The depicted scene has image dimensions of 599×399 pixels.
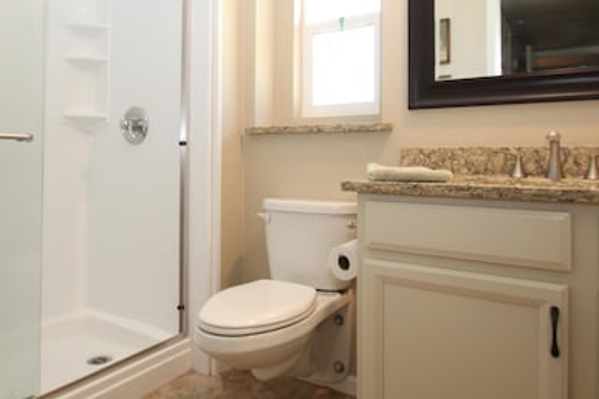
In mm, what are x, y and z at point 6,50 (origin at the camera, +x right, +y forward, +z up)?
(-1069, 1397, 547)

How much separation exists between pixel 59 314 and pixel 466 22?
2.28m

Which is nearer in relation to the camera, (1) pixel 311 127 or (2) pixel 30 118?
(2) pixel 30 118

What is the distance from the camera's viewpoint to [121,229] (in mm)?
2055

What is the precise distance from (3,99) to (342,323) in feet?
4.95

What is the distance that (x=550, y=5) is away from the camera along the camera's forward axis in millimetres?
1321

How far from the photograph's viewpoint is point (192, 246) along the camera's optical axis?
182cm

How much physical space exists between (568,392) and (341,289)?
80 cm

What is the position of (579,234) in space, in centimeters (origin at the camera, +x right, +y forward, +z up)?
(60, 92, -7)

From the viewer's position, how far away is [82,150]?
2141 mm

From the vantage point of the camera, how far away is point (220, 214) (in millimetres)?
1812

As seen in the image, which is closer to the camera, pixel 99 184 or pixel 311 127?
pixel 311 127

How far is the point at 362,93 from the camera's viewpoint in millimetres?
1834

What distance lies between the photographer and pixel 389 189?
1.08 metres

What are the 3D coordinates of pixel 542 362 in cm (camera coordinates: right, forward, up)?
(53, 97, -35)

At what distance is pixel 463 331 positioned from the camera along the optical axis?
104cm

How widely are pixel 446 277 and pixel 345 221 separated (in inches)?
21.8

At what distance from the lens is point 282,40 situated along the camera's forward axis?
6.33 ft

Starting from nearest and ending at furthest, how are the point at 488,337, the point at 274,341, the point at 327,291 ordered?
1. the point at 488,337
2. the point at 274,341
3. the point at 327,291

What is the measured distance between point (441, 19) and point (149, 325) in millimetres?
1837

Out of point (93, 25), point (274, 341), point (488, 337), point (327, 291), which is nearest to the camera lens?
point (488, 337)

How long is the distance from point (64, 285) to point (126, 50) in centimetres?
125
